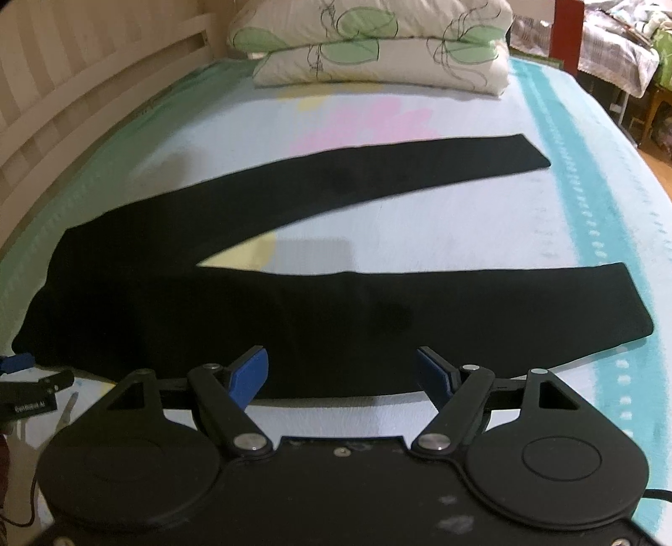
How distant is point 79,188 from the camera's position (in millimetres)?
542

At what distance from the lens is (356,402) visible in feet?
0.743

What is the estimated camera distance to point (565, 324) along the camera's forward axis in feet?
0.756

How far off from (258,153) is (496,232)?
377 mm

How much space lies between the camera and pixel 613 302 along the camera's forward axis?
0.230 meters

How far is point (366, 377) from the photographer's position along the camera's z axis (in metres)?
0.235

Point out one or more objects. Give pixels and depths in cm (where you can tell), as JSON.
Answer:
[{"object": "slatted wooden rail", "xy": [83, 92]}, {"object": "wooden floor", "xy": [659, 168]}, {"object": "bed sheet", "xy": [420, 218], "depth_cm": 33.4}]

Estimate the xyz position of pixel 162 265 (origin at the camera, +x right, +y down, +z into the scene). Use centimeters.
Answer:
(-21.6, -2.0, 33.3)

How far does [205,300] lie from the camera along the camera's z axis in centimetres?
29.4

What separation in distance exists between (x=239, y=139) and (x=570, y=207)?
55.1 centimetres

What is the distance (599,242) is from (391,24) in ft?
1.868

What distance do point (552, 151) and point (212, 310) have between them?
0.532 metres

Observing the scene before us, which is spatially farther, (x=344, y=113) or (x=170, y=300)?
(x=344, y=113)

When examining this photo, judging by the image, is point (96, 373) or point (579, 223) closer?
point (96, 373)

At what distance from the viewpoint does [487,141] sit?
41.6 cm

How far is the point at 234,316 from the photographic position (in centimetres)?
28.2

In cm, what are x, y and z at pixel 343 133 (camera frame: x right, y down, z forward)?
(0.1, -24.1, 47.4)

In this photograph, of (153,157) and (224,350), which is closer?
(224,350)
